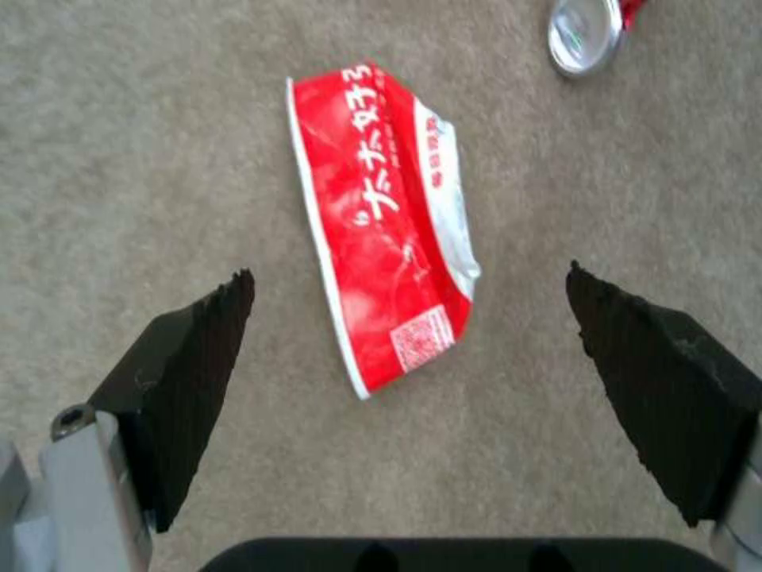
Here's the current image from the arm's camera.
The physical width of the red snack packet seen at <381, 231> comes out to 9.3 centimeters.
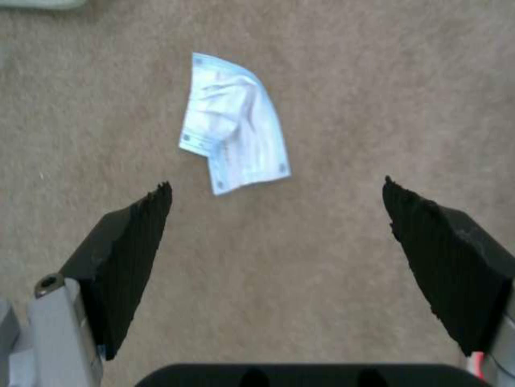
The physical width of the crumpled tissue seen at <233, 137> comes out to 10.7 centimeters.
